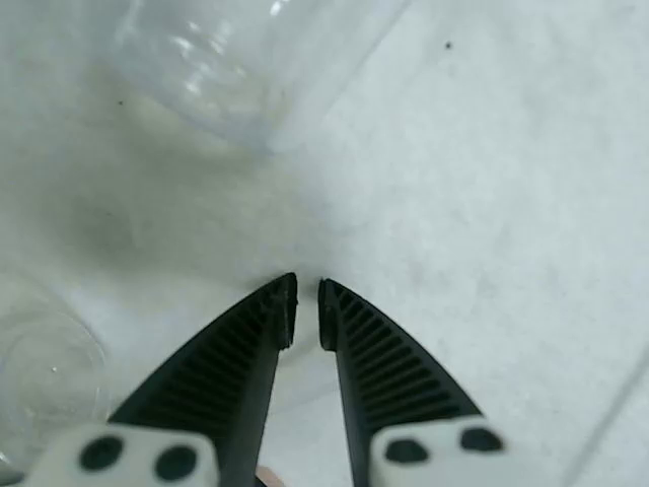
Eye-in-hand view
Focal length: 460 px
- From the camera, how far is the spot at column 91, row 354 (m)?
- 0.147 m.
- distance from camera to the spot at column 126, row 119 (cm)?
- 12.1 cm.
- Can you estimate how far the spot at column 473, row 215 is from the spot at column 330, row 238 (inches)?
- 1.6 in.
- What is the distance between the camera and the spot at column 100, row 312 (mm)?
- 145 mm.
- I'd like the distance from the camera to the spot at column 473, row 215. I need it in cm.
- 13.0 cm.
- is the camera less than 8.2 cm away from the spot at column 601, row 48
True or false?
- False.
